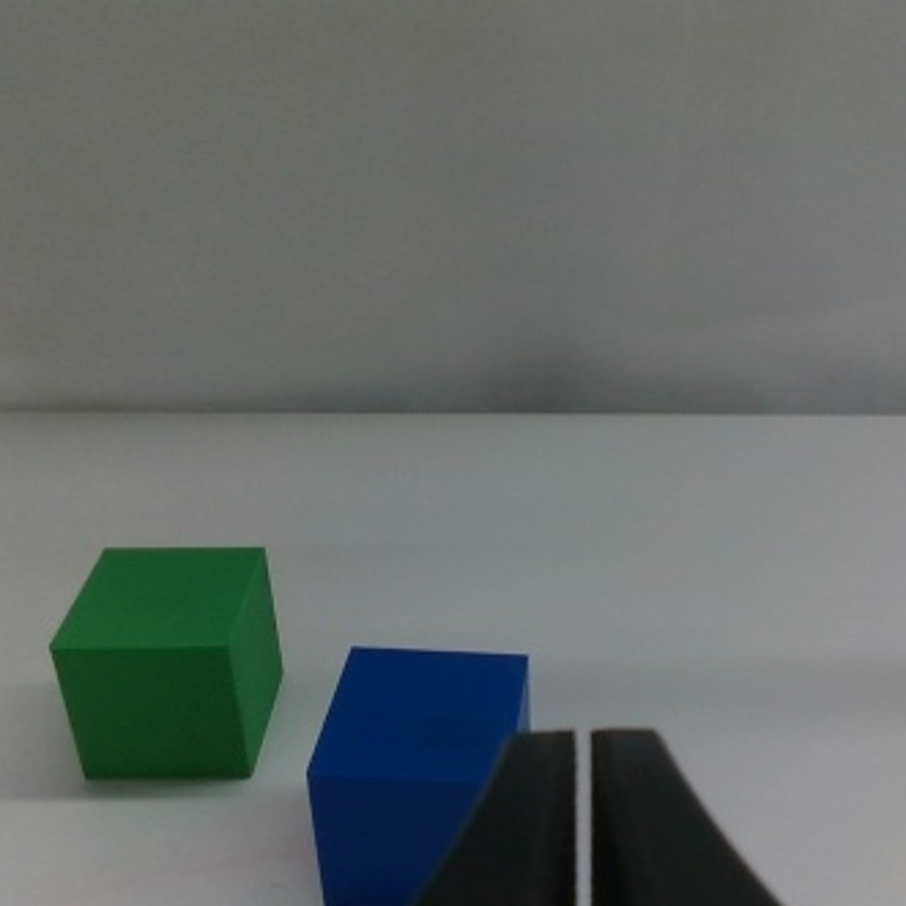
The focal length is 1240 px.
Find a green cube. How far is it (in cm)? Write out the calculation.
Pixel: (168, 641)
Edge pixels: (163, 547), (167, 774)
Apparent span = sqrt((167 - 163)^2 + (774 - 547)^2) = 227 px
Physical span: about 6.8 cm
Depth = focal length * physical span / apparent span = 1240 * 6.8 / 227 = 37.1 cm
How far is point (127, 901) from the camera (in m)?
0.332
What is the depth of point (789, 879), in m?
0.338
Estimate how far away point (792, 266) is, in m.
0.566
